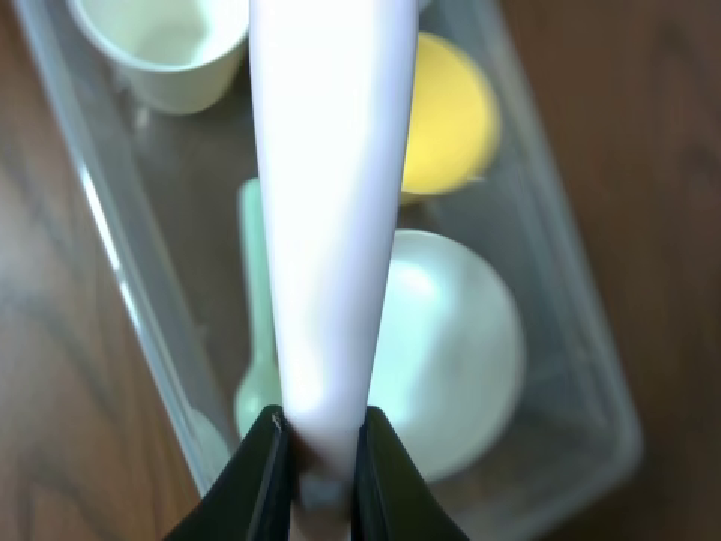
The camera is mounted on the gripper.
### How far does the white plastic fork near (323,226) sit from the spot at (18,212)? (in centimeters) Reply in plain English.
The distance of the spot at (18,212) from the white plastic fork near (323,226) is about 24.6 cm.

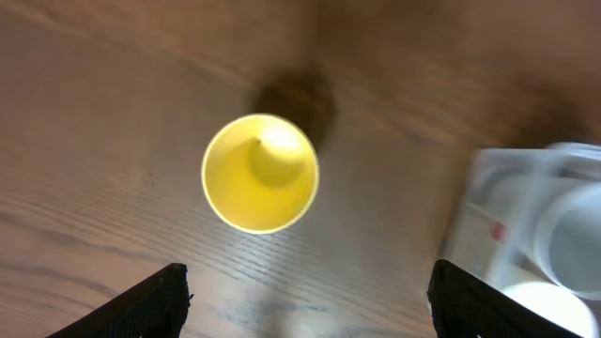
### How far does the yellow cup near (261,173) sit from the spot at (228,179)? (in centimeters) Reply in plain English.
The distance of the spot at (228,179) from the yellow cup near (261,173) is about 5.5 cm.

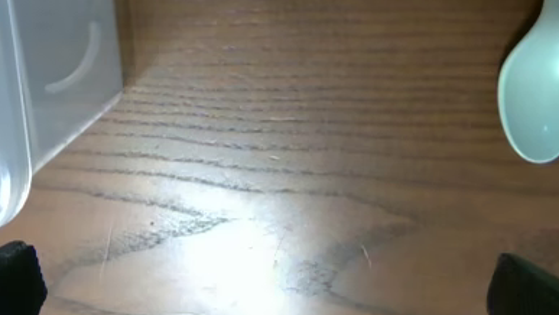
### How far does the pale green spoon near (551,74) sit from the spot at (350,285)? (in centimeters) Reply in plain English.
The distance of the spot at (350,285) from the pale green spoon near (551,74) is about 12.4 cm.

